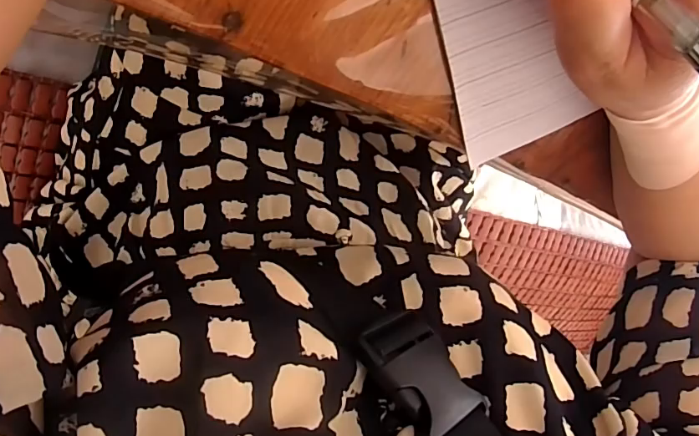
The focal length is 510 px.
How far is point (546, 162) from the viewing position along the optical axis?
251mm

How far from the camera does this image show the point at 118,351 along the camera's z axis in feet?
0.495

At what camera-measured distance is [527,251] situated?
0.717 meters

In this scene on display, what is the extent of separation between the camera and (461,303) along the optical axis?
0.226 metres

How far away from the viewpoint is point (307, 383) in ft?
0.599

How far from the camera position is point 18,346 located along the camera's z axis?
0.391 ft

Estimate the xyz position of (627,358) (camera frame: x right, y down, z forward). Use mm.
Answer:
(154, 81, 247)

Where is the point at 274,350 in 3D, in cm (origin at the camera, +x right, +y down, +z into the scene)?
(-2.6, 4.7, 17.7)

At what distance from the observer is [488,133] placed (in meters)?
0.221

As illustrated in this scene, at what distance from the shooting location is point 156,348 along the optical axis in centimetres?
15.9

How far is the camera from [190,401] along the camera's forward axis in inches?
6.02

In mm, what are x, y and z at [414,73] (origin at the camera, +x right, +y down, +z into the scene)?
(26, -56, 194)
